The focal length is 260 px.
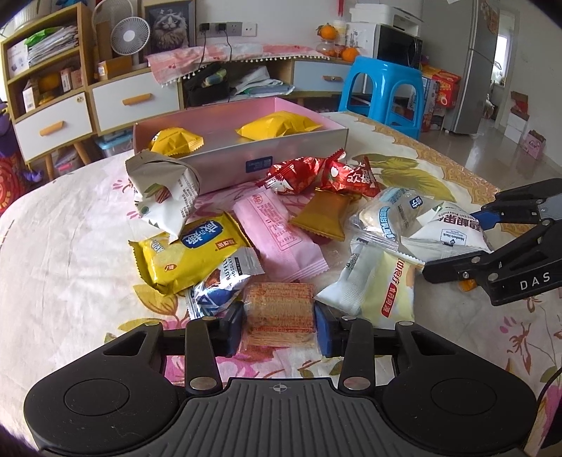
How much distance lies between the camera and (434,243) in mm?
171

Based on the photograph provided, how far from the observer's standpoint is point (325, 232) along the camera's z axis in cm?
18.7

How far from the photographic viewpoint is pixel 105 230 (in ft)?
0.73

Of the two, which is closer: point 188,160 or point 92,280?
point 92,280

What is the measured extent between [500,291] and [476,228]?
2.54 inches

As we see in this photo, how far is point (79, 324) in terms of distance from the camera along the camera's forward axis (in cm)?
14.8

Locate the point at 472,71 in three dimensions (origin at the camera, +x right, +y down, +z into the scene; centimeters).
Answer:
(144.5, -129.1, 124.0)

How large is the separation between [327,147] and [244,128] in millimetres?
134

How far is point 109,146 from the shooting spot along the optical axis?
3.008ft

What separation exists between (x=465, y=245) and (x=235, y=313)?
16.0cm

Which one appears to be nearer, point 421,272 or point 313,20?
point 421,272

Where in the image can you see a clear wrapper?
(279,313)

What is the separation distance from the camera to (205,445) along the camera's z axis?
0.127ft

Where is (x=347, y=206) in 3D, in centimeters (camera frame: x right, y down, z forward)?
(6.2, -3.4, 23.7)

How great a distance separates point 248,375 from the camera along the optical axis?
0.447 ft

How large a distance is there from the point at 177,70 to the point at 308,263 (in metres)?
1.06

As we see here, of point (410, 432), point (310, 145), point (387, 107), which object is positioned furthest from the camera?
point (387, 107)

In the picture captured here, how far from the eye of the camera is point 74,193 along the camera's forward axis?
0.896 feet
